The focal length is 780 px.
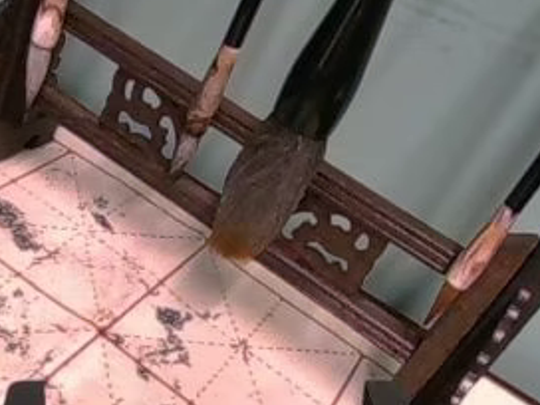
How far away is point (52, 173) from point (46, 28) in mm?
108

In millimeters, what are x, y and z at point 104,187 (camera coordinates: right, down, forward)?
(-92, -8, 428)

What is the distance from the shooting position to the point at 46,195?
1.329 ft

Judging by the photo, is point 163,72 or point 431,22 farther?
point 431,22

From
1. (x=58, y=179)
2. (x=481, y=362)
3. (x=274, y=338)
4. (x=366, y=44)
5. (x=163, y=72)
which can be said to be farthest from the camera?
(x=58, y=179)

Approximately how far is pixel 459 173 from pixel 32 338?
23.1 centimetres

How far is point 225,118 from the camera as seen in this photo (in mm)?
330

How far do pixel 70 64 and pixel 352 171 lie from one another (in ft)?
0.571

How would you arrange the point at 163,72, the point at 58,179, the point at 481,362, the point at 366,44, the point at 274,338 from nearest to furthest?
the point at 366,44 → the point at 481,362 → the point at 163,72 → the point at 274,338 → the point at 58,179

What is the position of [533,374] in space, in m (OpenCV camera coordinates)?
(0.139, 0.091, 0.444)

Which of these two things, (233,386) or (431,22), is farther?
(431,22)

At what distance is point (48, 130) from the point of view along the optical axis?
44.1 centimetres

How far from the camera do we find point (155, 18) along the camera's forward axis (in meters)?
0.453

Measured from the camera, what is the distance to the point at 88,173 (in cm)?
43.3

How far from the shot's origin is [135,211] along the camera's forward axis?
1.389ft

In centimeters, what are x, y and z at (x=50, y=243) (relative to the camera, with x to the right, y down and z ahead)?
(-10.8, 2.0, 37.8)

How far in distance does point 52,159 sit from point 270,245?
0.157m

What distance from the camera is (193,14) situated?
0.442 meters

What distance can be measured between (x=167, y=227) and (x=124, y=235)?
2.9 centimetres

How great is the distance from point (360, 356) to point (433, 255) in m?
0.111

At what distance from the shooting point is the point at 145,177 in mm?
359

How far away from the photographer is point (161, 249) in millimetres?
407

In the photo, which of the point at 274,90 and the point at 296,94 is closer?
the point at 296,94
